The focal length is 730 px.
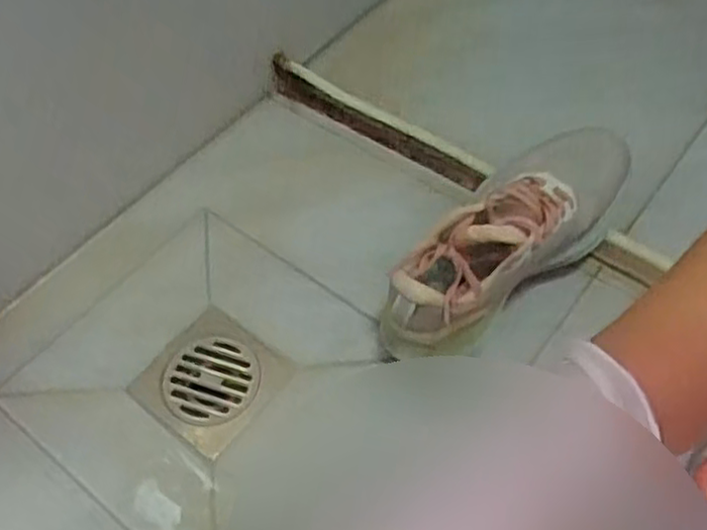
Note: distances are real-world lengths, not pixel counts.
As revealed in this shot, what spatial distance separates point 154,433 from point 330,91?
36.7cm

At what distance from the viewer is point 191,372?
0.596 meters

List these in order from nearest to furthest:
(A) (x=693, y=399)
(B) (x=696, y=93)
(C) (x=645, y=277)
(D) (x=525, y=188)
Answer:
(A) (x=693, y=399) < (D) (x=525, y=188) < (C) (x=645, y=277) < (B) (x=696, y=93)

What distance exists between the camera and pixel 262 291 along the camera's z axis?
2.074 feet

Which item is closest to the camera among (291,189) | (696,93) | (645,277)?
(645,277)

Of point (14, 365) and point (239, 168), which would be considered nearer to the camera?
point (14, 365)

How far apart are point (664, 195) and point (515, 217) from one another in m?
0.215

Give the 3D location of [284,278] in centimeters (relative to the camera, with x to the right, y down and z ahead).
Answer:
(-6.0, 1.2, 64.0)

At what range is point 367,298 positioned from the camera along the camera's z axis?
2.084 feet

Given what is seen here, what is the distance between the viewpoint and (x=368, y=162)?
0.717m

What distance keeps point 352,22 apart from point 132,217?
0.389 m

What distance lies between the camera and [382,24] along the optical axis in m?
0.891

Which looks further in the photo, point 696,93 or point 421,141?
point 696,93

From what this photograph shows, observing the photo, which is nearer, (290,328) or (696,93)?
(290,328)

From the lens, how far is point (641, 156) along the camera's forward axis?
2.988 feet

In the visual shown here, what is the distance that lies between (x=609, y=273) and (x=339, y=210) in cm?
24.8

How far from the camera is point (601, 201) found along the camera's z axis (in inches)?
22.78

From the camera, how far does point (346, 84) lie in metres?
1.118

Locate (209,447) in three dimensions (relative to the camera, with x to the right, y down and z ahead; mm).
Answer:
(-109, 139, 558)

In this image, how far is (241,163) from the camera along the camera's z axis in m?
0.705

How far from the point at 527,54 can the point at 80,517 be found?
66.2cm

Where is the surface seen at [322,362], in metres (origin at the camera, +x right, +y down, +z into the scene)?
(-0.025, 0.079, 0.594)

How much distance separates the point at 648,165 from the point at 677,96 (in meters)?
0.089
